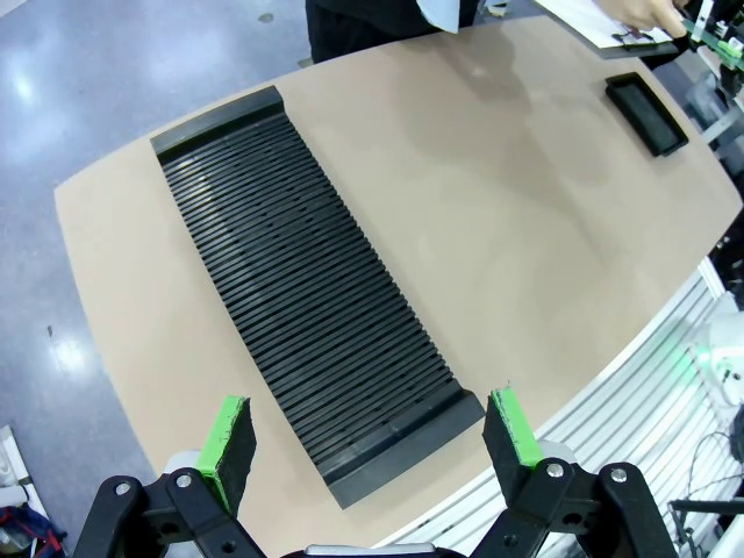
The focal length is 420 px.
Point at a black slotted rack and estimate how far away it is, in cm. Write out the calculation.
Pixel: (308, 315)
Edge pixels: (239, 331), (371, 246)
Size in the image = sqrt((371 - 239)^2 + (331 - 246)^2) = 157 px
Real size: about 17.6 cm
Depth = focal length * real size / size in the image = 420 * 17.6 / 157 = 47.1 cm
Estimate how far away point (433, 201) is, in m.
0.54
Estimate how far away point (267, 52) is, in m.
1.64
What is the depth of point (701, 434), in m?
0.67
